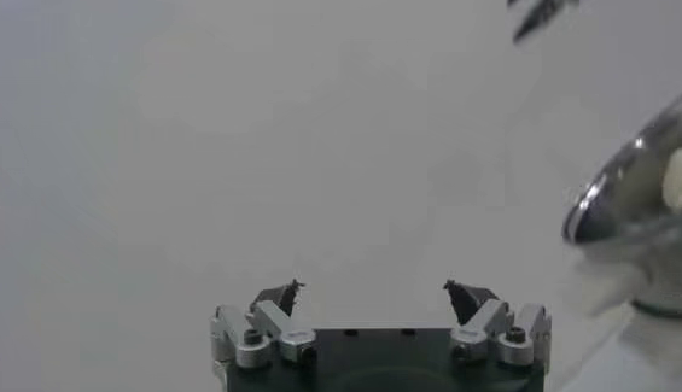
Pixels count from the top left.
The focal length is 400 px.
**Please tell me the depth of point column 246, row 261 as seen from the camera.**
about 68.5 centimetres

**how far away is point column 188, row 233 from the camera in this shot**
about 69.8 centimetres

**If I'm looking through this camera, how far away is point column 279, row 221?**
about 68.7 centimetres

**How far away does point column 538, row 267 sit from the point where this was shot?**
about 62.5 centimetres

